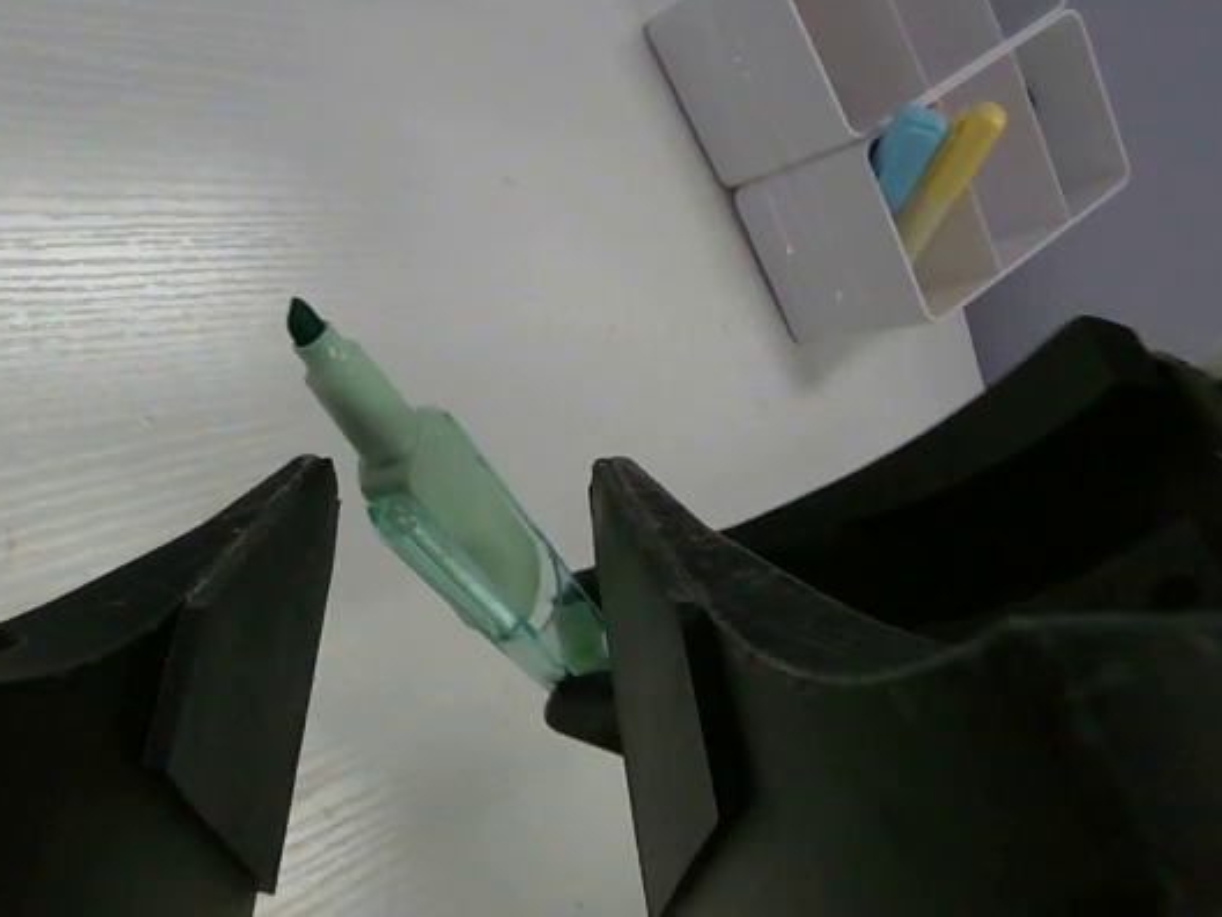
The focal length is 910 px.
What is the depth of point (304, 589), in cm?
12.5
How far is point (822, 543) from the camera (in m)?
0.176
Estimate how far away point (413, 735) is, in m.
0.271
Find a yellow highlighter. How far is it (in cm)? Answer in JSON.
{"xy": [977, 130], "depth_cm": 37.8}
